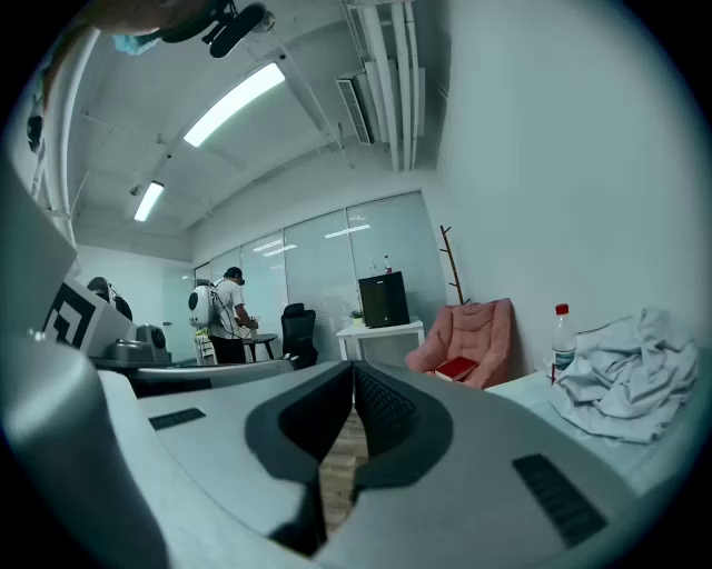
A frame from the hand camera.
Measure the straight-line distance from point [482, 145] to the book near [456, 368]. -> 1.60 metres
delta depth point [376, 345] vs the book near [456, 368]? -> 1.03 metres
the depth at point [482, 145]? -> 0.84 metres
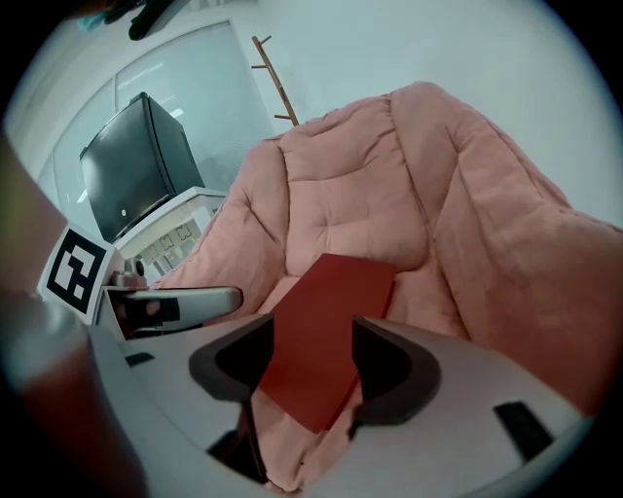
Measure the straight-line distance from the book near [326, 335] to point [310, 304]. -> 0.06 metres
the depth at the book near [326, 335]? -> 0.18 metres
